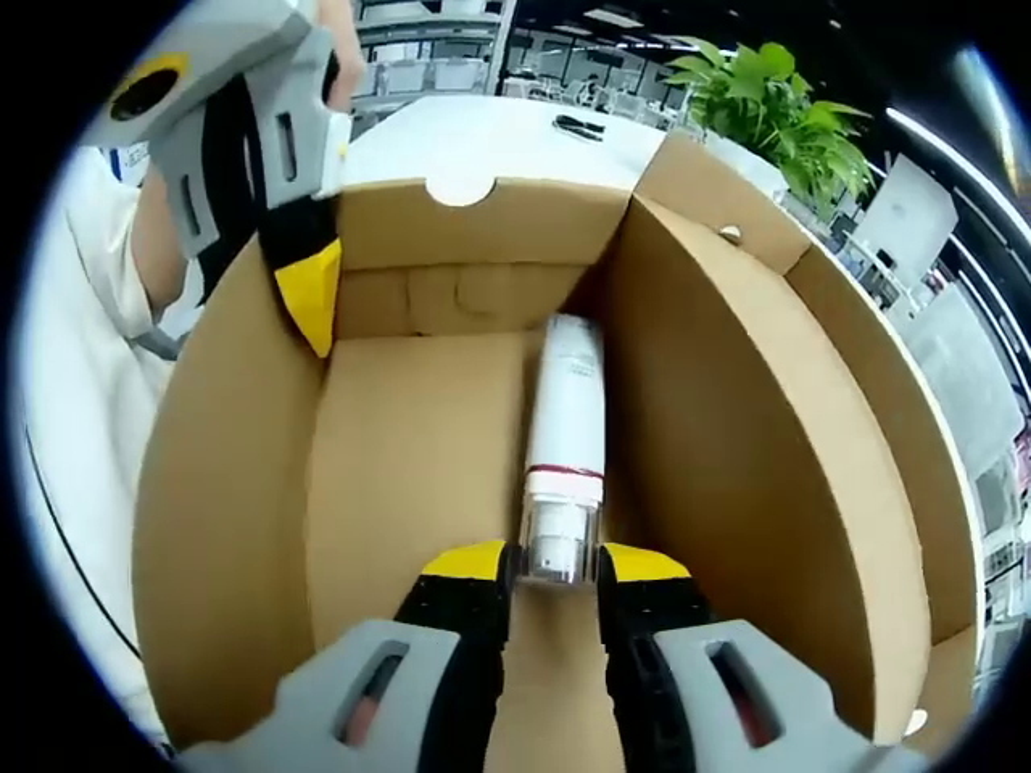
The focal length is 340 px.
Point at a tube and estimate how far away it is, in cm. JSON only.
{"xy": [566, 421], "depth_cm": 13.2}
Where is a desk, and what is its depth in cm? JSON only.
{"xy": [484, 139], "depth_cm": 45.4}
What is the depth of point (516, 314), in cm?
17.9
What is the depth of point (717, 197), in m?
0.140
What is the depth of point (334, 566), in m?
0.102
